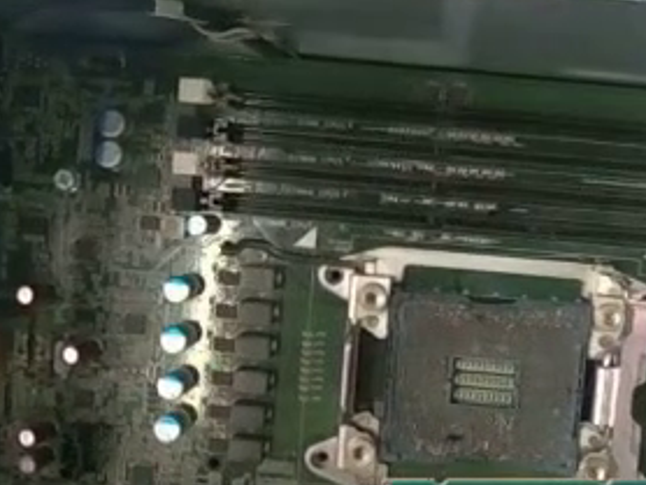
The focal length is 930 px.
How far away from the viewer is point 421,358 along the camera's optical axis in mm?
274

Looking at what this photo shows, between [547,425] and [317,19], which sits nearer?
[317,19]

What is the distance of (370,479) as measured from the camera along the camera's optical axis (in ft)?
0.92

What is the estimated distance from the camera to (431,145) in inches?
10.72

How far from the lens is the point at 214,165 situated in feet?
0.90

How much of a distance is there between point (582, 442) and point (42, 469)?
6.48 inches

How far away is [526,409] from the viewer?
0.27m

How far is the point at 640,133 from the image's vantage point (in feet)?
0.86

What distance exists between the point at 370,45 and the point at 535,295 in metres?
0.09

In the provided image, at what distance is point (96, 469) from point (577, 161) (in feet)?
0.57

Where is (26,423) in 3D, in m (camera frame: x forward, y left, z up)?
(0.289, 0.087, -0.054)

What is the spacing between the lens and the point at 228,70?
0.28 m

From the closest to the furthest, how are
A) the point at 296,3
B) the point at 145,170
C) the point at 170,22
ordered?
the point at 296,3 → the point at 170,22 → the point at 145,170

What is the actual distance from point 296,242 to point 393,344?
0.04 meters

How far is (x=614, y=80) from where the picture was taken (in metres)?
0.26

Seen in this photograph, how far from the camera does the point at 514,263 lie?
27.0cm

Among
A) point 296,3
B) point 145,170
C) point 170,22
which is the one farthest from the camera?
point 145,170

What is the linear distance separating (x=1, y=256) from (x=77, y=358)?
0.134 ft

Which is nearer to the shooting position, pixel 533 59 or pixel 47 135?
pixel 533 59

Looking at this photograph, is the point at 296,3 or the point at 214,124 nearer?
the point at 296,3

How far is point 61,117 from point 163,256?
52 mm

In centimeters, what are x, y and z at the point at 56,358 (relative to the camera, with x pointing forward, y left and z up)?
(29.1, 7.9, -3.5)

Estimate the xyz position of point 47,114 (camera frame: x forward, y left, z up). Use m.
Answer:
(0.291, 0.081, 0.038)
